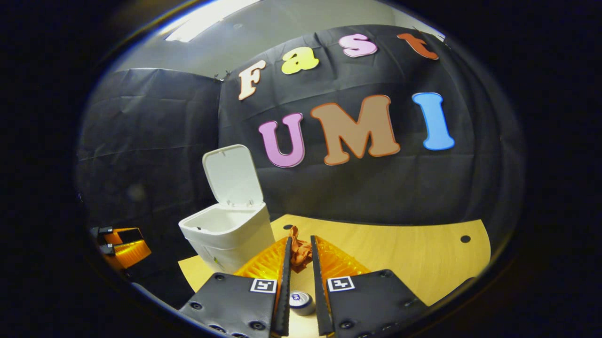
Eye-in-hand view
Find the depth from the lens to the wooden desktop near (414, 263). ~314 millimeters
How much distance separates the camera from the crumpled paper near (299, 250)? ~127 millimeters
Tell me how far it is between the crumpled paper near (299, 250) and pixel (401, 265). ~444 millimeters
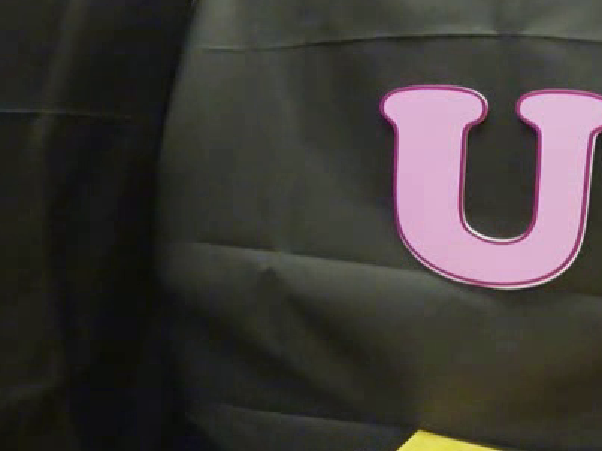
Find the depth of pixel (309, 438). ~843 millimeters
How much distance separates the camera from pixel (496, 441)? ~645 millimeters
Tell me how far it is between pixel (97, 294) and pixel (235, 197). ~300 millimeters
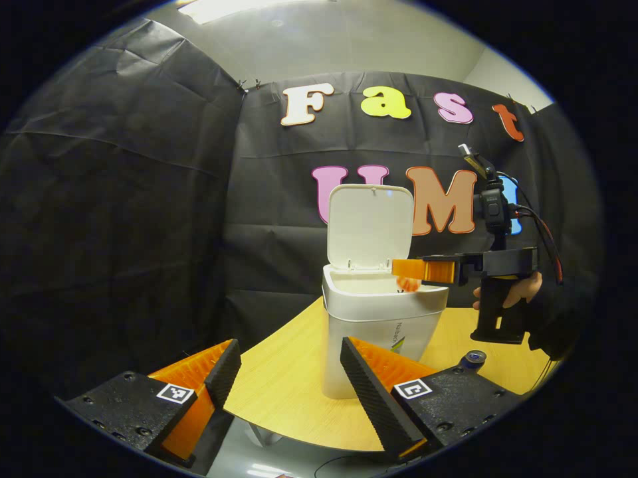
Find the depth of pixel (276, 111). ~854 millimeters
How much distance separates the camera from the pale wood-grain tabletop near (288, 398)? ~318 millimeters
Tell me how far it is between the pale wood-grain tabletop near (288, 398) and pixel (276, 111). ~1238 millimeters
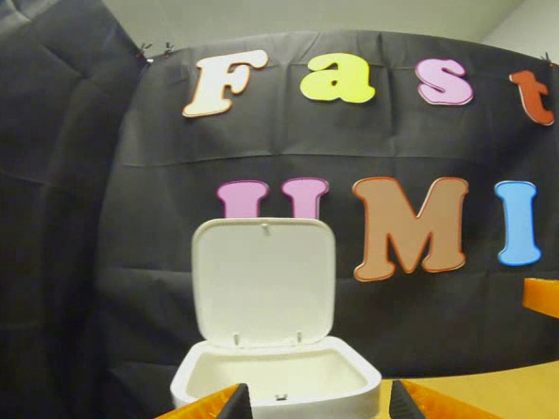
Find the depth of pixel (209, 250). ~375 millimeters
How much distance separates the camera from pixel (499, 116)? ~705 millimeters
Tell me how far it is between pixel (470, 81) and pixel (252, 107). ~710 millimeters
